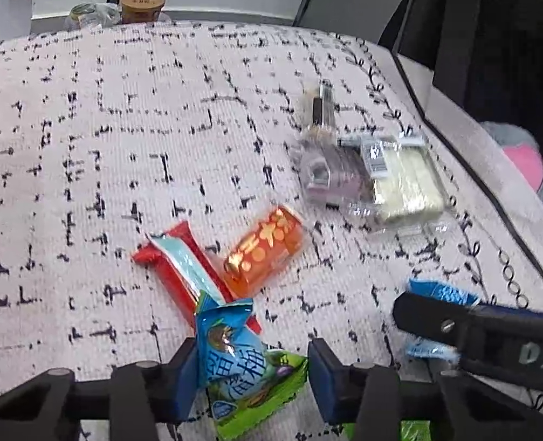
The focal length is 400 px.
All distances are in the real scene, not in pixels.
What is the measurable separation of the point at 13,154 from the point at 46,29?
110.5 centimetres

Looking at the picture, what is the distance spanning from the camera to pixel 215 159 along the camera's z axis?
24.3 centimetres

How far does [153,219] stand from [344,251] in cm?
10.6

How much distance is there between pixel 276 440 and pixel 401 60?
0.357m

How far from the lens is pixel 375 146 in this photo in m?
0.250

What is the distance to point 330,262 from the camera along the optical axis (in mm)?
216

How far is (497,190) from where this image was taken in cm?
27.2

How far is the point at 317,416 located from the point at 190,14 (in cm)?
129.4

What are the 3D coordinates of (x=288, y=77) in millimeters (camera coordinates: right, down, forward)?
(14, -115, 309)

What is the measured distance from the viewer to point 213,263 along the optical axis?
193 mm

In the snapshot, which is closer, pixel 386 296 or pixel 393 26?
pixel 386 296

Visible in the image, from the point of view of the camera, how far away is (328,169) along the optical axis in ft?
0.715

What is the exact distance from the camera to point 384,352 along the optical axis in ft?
0.647

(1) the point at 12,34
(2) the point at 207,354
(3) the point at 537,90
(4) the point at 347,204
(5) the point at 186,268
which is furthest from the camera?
(1) the point at 12,34

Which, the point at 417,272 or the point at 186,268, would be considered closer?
the point at 186,268

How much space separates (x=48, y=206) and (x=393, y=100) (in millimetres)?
271

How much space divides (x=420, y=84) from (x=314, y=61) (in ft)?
0.358

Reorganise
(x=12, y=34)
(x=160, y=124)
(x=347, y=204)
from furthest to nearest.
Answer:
(x=12, y=34) → (x=160, y=124) → (x=347, y=204)

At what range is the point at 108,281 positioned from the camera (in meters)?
0.179

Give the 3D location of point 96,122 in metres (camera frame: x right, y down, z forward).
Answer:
(-0.110, -0.064, 0.233)

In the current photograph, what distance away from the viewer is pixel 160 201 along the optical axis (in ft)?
0.701

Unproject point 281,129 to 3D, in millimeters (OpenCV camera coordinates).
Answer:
(7, -62, 267)

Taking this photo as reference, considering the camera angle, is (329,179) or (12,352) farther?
(329,179)
